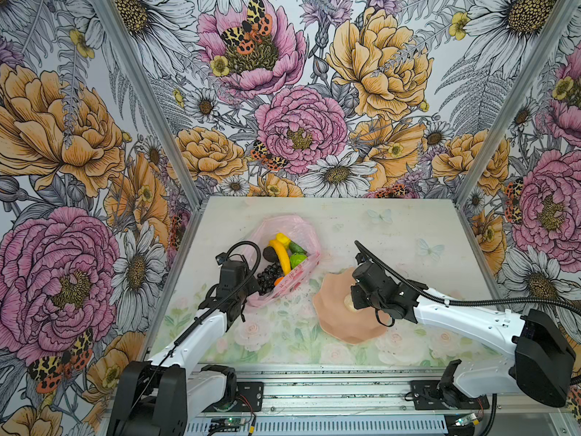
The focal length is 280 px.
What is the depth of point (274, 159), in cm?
111.7
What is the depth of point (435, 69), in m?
0.857
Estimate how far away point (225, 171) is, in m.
1.159
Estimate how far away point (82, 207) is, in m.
0.664
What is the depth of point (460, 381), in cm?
62.5
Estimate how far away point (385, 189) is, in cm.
124.0
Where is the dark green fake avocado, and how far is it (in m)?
(295, 248), 1.009 m
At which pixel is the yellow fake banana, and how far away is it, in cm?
(282, 252), 98.7 cm
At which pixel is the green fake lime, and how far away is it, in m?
(296, 259), 0.961 m
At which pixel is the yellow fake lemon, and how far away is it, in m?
(280, 237), 1.036 m
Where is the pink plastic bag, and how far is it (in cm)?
(289, 246), 103.3 cm
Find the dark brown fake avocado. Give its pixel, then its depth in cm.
(269, 253), 99.5 cm
